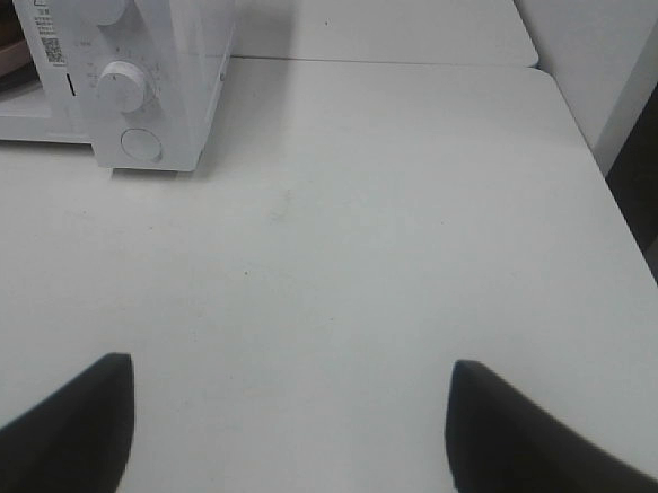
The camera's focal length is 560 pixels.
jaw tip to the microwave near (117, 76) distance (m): 0.388
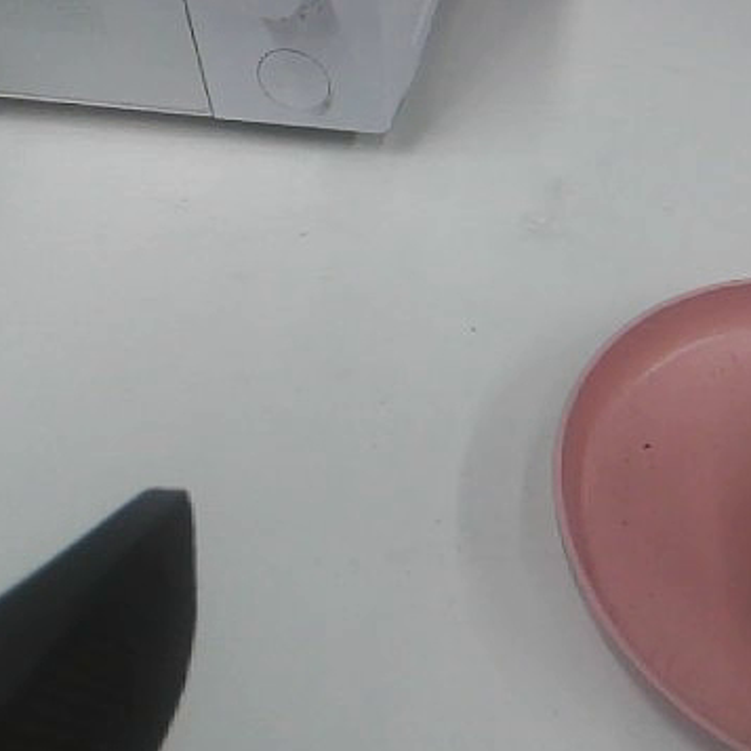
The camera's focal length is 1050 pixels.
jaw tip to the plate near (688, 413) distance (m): 0.302
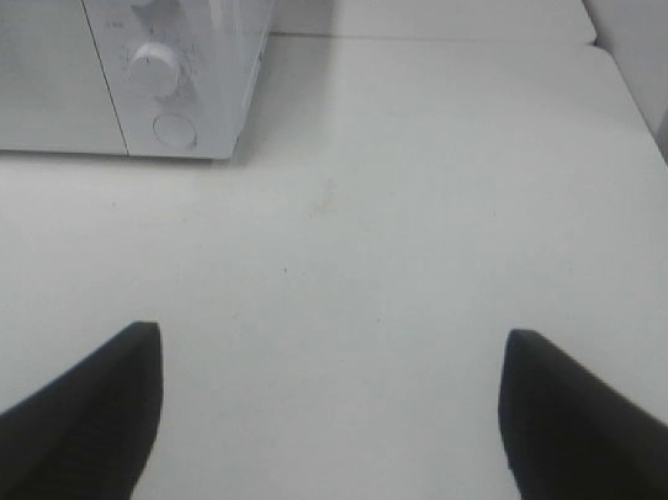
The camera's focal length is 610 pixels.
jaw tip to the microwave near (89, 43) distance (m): 0.428
